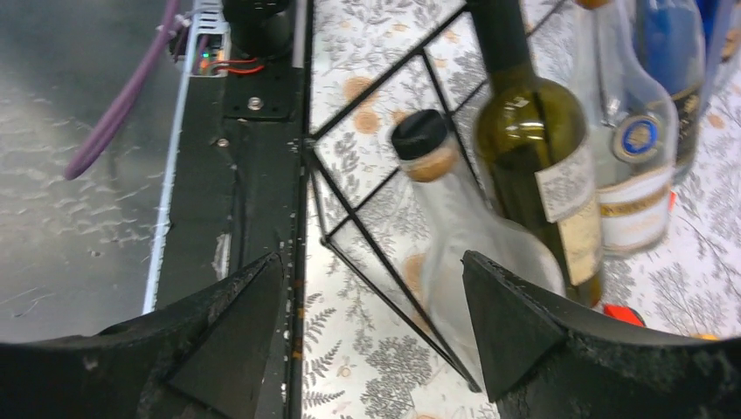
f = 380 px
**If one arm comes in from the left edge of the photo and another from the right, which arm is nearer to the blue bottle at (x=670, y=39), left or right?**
Right

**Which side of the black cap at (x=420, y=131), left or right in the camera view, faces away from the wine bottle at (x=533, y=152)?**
Left

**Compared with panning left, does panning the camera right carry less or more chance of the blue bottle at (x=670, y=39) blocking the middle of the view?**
More

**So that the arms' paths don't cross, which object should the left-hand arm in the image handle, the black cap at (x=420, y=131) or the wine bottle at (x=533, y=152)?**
The black cap

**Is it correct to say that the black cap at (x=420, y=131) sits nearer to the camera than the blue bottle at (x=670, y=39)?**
Yes

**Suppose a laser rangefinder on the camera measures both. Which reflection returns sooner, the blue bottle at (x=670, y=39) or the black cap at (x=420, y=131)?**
The black cap

